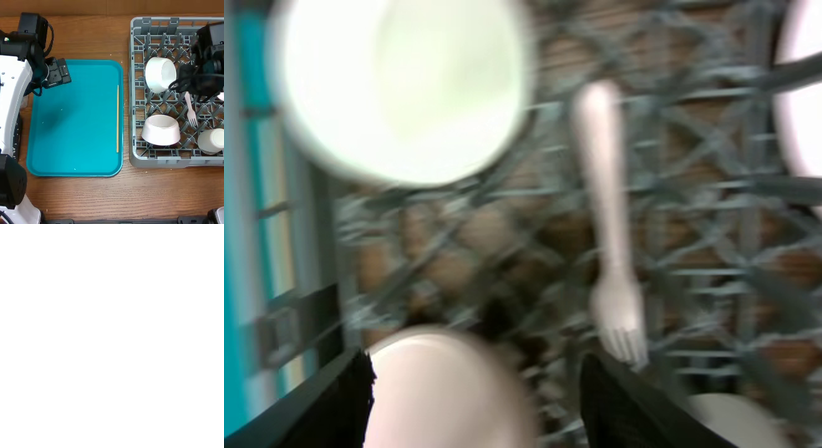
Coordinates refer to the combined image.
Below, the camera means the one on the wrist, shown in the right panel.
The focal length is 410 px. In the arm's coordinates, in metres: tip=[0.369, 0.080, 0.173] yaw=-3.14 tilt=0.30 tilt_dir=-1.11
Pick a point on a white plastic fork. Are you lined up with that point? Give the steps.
White plastic fork: pixel (609, 237)
Going straight down, the gripper lands at: (512, 233)
Gap right in the picture ≈ 0.061 m
Gap up in the picture ≈ 0.003 m
Picture right, in the arm's axes = (cos(yaw), sin(yaw)) = (cos(-3.14), sin(-3.14)) = (-1.000, -0.002)
Picture up, in the arm's axes = (-sin(yaw), cos(yaw)) = (0.002, -1.000)
Move = gap right * picture right + gap up * picture up = 0.061 * (-1.000, -0.002) + 0.003 * (0.002, -1.000) = (-0.061, -0.003) m
Target = tip + move = (0.369, 0.080) + (-0.061, -0.003) = (0.308, 0.077) m
Distance to move = sqrt((-0.061)^2 + (-0.003)^2) = 0.061 m
Lined up (within 0.02 m)? 0.061 >= 0.02, so no
